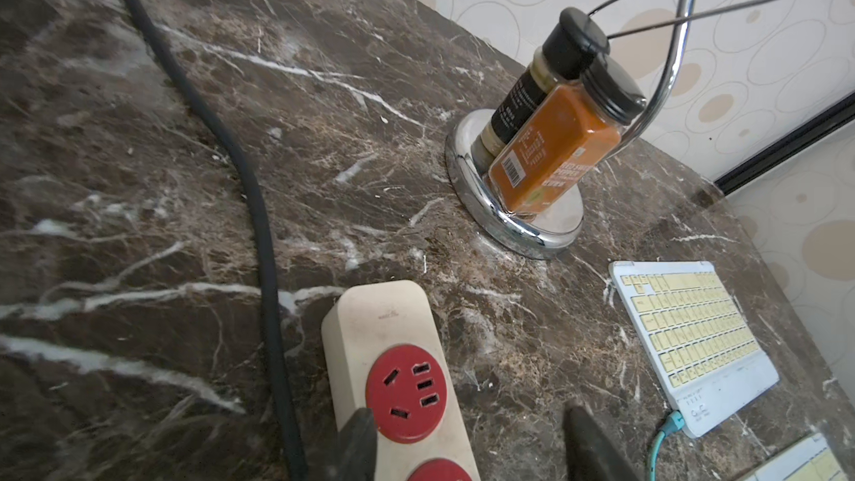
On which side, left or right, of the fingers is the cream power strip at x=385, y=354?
Easy: left.
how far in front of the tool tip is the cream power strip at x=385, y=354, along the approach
The cream power strip at x=385, y=354 is 4.9 cm ahead.
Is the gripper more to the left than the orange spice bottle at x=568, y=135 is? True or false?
true
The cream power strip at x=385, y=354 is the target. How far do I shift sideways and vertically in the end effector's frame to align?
The in-plane displacement from the gripper axis to the cream power strip at x=385, y=354 amounts to 3.6 cm to the left and 2.4 cm down.
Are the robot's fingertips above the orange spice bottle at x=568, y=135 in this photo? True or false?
False.
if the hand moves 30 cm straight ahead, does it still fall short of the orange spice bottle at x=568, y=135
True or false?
false
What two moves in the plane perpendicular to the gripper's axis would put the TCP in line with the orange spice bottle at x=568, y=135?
It's 6.2 cm to the right and 4.3 cm up.
